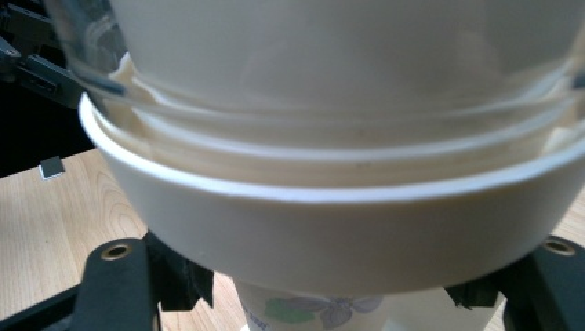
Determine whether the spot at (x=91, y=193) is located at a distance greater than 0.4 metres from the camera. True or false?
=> false
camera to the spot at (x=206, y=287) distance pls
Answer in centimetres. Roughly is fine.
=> That's 8 centimetres.
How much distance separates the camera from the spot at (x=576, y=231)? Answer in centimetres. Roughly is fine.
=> Estimated at 26 centimetres.
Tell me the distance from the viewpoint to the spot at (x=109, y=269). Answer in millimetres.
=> Maybe 62 millimetres.
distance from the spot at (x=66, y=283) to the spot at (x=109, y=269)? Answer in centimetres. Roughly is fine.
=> My estimate is 23 centimetres.
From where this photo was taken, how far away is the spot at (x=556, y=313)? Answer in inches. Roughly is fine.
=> Roughly 2 inches.
